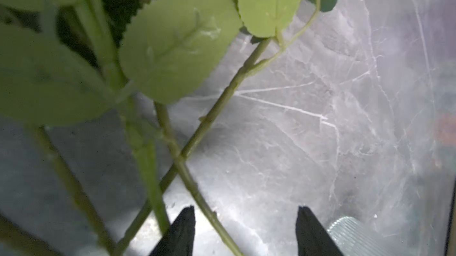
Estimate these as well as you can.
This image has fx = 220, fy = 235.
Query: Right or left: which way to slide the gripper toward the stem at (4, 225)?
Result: Left.
